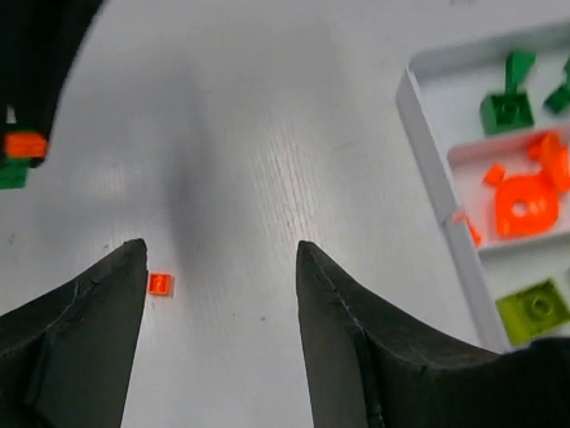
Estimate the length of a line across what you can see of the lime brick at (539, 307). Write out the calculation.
Actual size ≈ 4.6 cm
Opposite edges: (504, 324), (562, 298)
Apparent size = sqrt((562 - 504)^2 + (324 - 298)^2) = 64 px
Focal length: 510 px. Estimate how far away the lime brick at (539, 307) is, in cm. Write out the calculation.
Distance = focal length * actual size / apparent size = 510 * 4.6 / 64 = 36.7 cm
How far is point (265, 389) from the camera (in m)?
0.38
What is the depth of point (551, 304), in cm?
35.4
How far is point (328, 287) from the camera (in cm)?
10.4
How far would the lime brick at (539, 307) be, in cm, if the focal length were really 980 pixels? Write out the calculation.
Distance = focal length * actual size / apparent size = 980 * 4.6 / 64 = 70.4 cm
